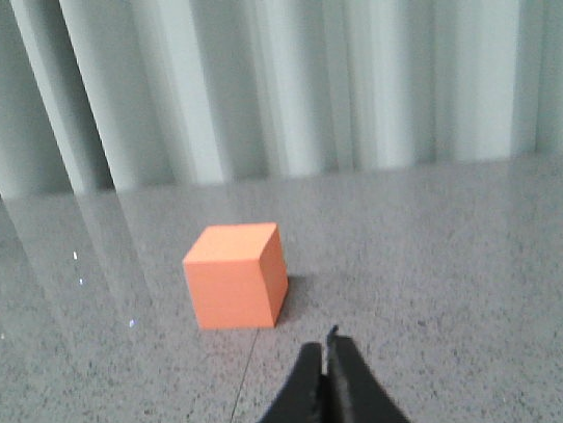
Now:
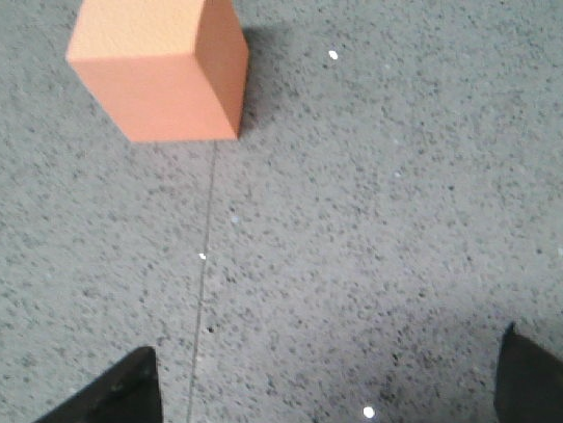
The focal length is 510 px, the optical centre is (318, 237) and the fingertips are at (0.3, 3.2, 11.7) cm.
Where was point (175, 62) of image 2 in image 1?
[246, 265]
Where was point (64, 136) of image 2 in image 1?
[154, 326]
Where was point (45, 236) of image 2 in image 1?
[125, 379]
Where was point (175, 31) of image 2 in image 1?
[250, 251]
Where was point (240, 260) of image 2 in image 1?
[265, 392]
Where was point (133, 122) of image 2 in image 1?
[208, 311]
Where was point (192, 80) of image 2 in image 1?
[254, 279]
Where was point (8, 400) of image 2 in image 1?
out of view
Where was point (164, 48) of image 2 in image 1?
[242, 256]
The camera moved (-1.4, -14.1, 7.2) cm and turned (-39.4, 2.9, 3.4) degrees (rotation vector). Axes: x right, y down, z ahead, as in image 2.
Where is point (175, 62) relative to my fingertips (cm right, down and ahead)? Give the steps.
Match in image 1: (246, 265)
Lens distortion: small
Without the rotation = (246, 265) rotated by (39.4, -2.9, -3.4) degrees = (188, -132)
Parallax in y = -132 - 62 = -194 px
Pixels from centre = -132 - 237 = -369 px
Depth = (focal length × move down - pixels from centre × move ahead) / parallax = (510 × (-14.1) - (-369) × 7.2) / (-194) = (-7191 - (-2656.8)) / (-194) = -4534.2 / (-194) = 23.4 cm
Right of the camera = (x - centre x) × depth / focal length = (175 - 318) × 23.4 / 510 = -6.6 cm
Down from the camera = (y - centre y) × depth / focal length = (62 - 237) × 23.4 / 510 = -8.0 cm
From the fingertips = (right, down, depth) - fingertips = (-6.6, -8.0, 23.4) - (0.3, 3.2, 11.7) = (-6.9, -11.2, 11.7) cm
If I closed now, would that point be between the fingertips? no
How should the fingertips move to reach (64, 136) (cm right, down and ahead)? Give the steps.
Match in image 1: (154, 326)
Lens distortion: small
Without the rotation = (154, 326) rotated by (39.4, -2.9, -3.4) degrees = (96, -40)
Parallax in y = -40 - 136 = -176 px
Pixels from centre = -40 - 237 = -277 px
Depth = (focal length × move down - pixels from centre × move ahead) / parallax = (510 × (-14.1) - (-277) × 7.2) / (-176) = (-7191 - (-1994.4)) / (-176) = -5196.6 / (-176) = 29.5 cm
Right of the camera ≈ -14.5 cm
Down from the camera ≈ -5.8 cm
From the fingertips = (right, down, depth) - fingertips = (-14.5, -5.8, 29.5) - (0.3, 3.2, 11.7) = (-14.8, -9.0, 17.8) cm
If I closed now, would that point be between the fingertips? no
